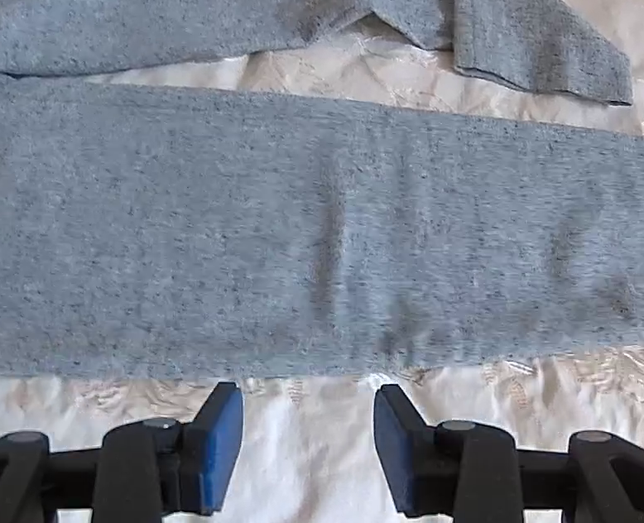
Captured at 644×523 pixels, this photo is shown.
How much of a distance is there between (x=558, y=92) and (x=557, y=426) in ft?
0.80

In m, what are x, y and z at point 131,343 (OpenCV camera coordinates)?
(-0.102, 0.044, 0.316)

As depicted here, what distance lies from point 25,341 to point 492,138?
0.31 m

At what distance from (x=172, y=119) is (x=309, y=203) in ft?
0.36

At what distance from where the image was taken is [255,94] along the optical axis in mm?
391

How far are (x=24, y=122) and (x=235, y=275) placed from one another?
19.0 cm

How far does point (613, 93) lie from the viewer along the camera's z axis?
0.41 meters

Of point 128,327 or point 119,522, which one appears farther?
point 128,327

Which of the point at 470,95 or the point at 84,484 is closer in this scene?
the point at 84,484

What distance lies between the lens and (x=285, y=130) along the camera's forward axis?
385mm

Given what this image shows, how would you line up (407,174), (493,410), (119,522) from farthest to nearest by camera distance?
(407,174) > (493,410) > (119,522)

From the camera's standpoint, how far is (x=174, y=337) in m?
0.32

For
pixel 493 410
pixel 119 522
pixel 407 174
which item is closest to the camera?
pixel 119 522

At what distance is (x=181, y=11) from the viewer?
16.87 inches

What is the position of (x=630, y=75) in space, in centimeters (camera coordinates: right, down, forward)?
(23.4, -14.0, 41.1)

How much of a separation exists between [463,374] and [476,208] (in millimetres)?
103

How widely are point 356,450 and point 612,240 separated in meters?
0.21

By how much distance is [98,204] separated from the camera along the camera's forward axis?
1.178 ft

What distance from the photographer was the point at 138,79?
411 millimetres

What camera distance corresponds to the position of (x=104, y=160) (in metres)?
0.38

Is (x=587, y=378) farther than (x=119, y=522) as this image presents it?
Yes

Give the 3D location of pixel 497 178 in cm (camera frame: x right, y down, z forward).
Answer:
(11.1, -5.2, 37.5)

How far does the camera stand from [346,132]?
38.4 centimetres
